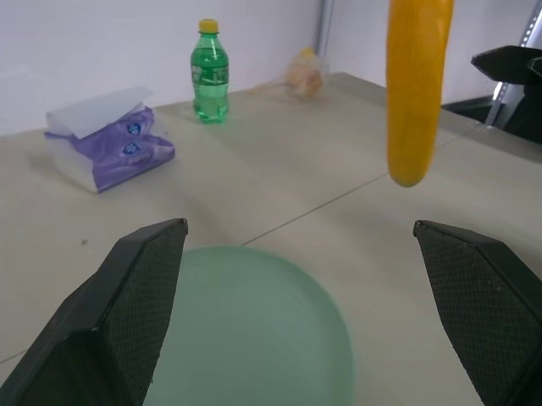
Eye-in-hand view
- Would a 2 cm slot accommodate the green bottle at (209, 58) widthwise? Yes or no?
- No
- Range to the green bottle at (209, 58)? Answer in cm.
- 51.9 cm
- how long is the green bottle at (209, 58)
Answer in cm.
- 15.8 cm
